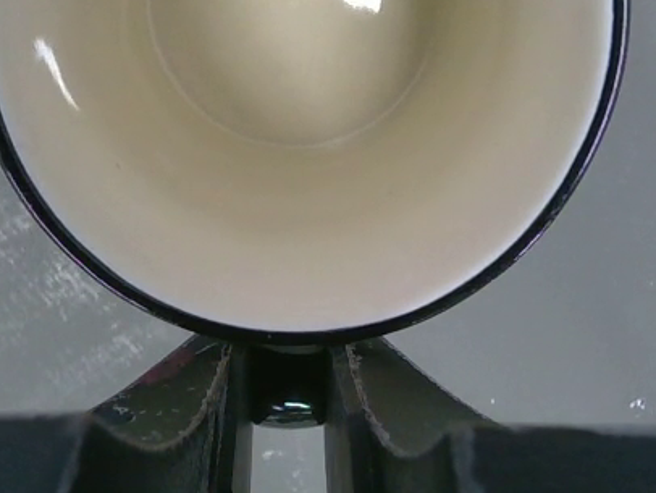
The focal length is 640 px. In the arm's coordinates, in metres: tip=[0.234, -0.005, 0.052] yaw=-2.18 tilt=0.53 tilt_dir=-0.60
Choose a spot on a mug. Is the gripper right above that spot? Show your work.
Mug: at (298, 60)
Where the gripper would land: (294, 293)
Offset right in the picture ≈ 0.000 m
Offset up in the picture ≈ 0.050 m
Picture right, in the arm's axes = (cos(yaw), sin(yaw)) = (cos(-2.18), sin(-2.18)) = (-0.572, -0.820)
Picture up, in the arm's axes = (-sin(yaw), cos(yaw)) = (0.820, -0.572)
Move = offset right × picture right + offset up × picture up = 0.000 × (-0.572, -0.820) + 0.050 × (0.820, -0.572) = (0.041, -0.029) m
Target = tip + move = (0.234, -0.005) + (0.041, -0.029) = (0.275, -0.034) m
Length of the move = √(0.041² + (-0.029)²) = 0.050 m
Lined up (within 0.02 m)? 0.050 ≥ 0.02, so no
